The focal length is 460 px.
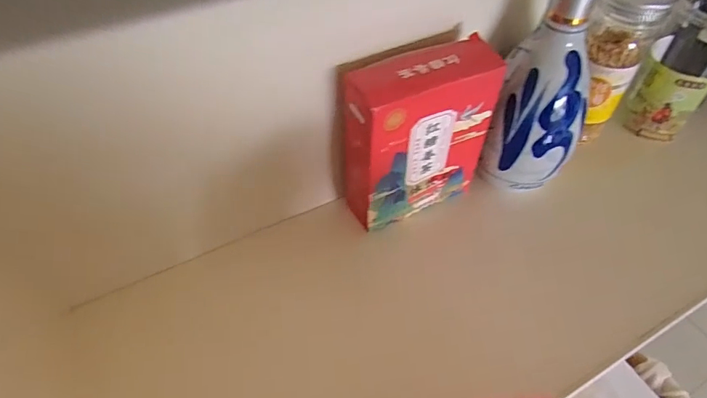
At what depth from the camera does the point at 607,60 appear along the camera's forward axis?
0.408 meters

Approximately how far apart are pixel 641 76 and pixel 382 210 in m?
0.313

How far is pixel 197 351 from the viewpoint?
40.4 centimetres

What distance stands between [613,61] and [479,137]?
5.75 inches

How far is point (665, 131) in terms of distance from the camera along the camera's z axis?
466mm

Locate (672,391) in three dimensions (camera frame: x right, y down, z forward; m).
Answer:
(0.706, 0.425, 0.974)

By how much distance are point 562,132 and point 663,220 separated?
0.481 m

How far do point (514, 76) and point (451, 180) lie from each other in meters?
0.101

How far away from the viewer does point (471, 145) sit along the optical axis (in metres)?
0.389

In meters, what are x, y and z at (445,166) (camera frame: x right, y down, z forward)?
(0.079, -0.027, 0.390)

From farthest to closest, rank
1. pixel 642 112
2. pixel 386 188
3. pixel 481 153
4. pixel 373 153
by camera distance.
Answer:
pixel 642 112, pixel 481 153, pixel 386 188, pixel 373 153

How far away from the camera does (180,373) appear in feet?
1.285

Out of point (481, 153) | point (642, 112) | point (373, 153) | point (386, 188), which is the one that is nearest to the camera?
point (373, 153)

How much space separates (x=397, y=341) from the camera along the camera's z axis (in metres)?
0.485

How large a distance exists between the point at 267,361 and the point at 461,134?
27.0 centimetres

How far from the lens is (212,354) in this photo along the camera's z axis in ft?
1.345

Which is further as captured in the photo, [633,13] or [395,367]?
[395,367]

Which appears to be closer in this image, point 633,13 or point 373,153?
point 373,153

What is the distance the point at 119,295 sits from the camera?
0.371 m

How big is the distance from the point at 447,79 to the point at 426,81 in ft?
0.058

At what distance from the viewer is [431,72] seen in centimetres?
32.0

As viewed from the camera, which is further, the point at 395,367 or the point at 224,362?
the point at 395,367

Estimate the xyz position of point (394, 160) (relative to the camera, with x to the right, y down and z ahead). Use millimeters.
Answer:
(32, -29, 352)
